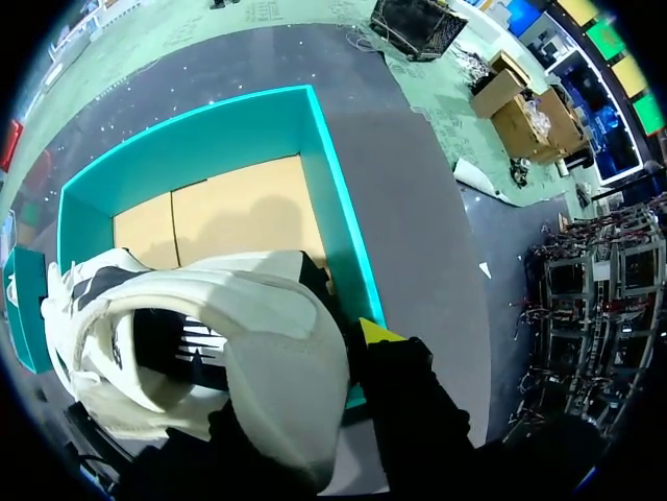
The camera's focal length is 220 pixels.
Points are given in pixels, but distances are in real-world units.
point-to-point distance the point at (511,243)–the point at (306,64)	209.2 centimetres
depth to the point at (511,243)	137.9 centimetres
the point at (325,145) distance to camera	17.8 centimetres
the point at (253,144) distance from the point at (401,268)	27.2 centimetres
